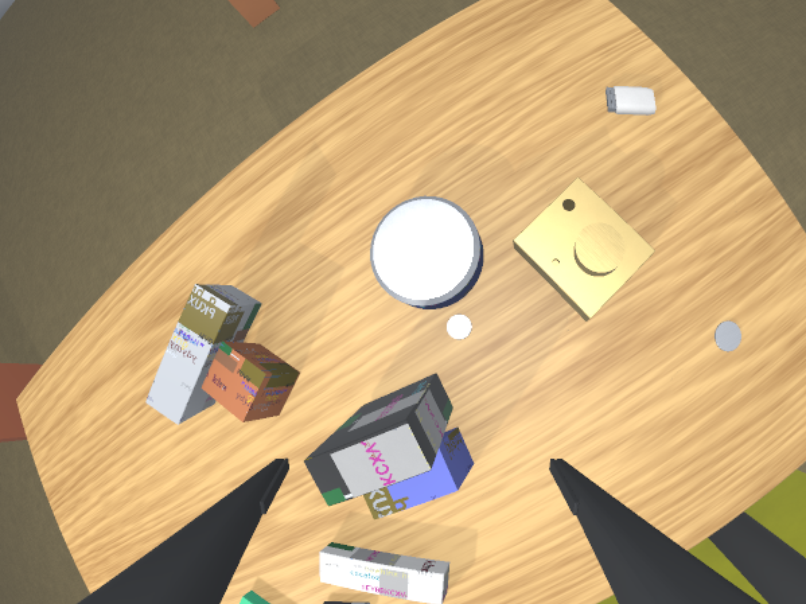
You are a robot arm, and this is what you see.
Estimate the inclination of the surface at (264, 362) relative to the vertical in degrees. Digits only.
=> 1
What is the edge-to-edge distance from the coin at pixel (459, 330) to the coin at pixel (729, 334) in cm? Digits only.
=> 19.6
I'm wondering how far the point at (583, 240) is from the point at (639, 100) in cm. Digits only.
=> 14.9
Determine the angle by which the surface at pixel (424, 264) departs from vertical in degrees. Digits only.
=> 90
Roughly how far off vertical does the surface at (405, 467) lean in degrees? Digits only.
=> 79
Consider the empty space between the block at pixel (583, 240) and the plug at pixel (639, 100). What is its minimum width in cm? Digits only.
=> 7.9
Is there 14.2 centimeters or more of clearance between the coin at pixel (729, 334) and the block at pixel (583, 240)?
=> no
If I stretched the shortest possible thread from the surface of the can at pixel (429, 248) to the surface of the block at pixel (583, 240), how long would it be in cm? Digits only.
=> 2.4
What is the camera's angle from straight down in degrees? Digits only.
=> 17
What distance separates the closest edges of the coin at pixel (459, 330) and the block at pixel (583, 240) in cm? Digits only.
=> 6.4
